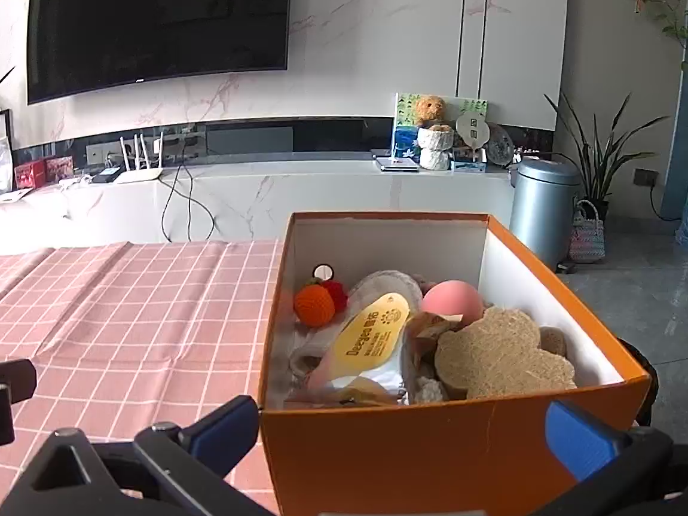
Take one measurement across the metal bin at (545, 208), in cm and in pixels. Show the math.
Real size ≈ 23.0 cm
Edge pixels: (512, 205), (572, 219)
Size in pixels = √((572 - 512)² + (219 - 205)²) = 62 px
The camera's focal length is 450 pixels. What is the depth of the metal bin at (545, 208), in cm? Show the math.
Depth = focal length × real size / size in pixels = 450 × 23.0 / 62 = 166.9 cm
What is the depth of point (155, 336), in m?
0.425
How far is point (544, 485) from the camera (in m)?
0.249
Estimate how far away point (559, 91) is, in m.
1.806
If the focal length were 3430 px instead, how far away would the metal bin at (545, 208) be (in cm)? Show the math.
Depth = focal length × real size / size in pixels = 3430 × 23.0 / 62 = 1272.4 cm
